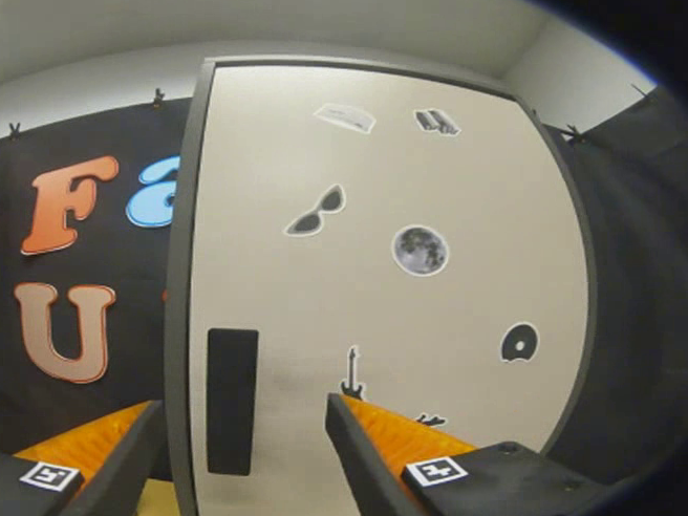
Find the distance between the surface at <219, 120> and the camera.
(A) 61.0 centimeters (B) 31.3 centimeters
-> (B)
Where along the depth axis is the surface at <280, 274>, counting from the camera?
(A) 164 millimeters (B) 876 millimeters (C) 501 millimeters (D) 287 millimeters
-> (D)
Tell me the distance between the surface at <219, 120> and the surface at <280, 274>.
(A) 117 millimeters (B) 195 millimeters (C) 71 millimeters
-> (B)
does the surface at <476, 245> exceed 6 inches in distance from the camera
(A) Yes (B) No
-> (A)
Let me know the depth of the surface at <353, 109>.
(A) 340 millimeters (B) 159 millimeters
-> (A)
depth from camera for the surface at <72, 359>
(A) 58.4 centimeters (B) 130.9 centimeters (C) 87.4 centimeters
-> (A)
